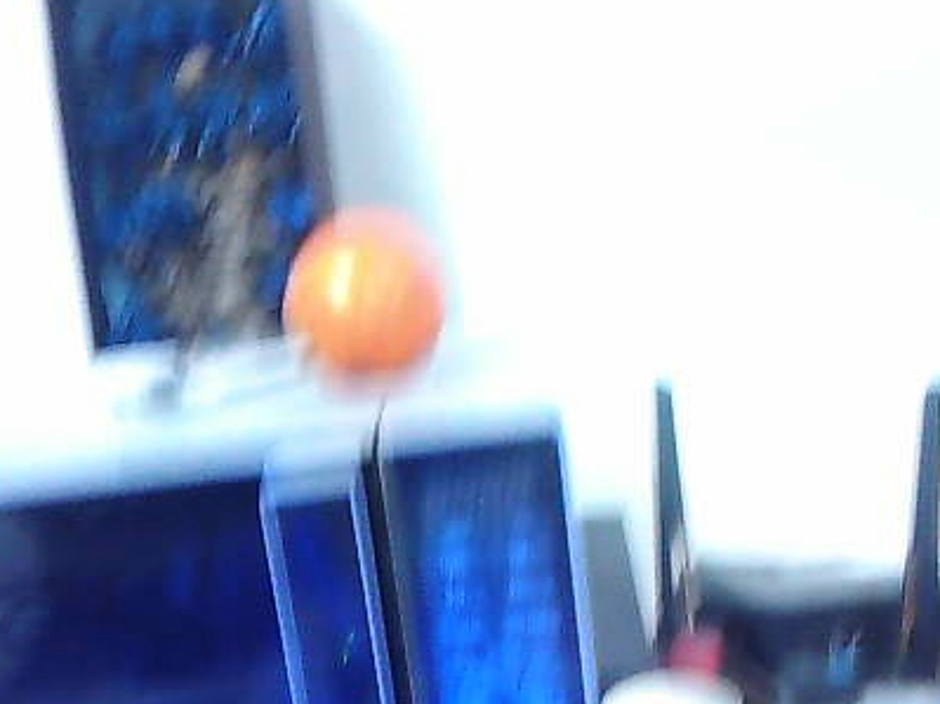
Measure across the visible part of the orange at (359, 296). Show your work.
Physical size ~ 7.4 cm
Edge pixels: (286, 296), (444, 296)
Size in pixels = 444 - 286 = 158 px
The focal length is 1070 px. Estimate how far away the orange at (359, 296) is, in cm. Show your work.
Distance = focal length * physical size / size in pixels = 1070 * 7.4 / 158 = 50.1 cm
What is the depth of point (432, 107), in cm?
100.3
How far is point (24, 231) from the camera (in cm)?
103.2
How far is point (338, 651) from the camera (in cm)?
43.2
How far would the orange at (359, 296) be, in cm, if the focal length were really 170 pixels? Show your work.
Distance = focal length * physical size / size in pixels = 170 * 7.4 / 158 = 8.0 cm
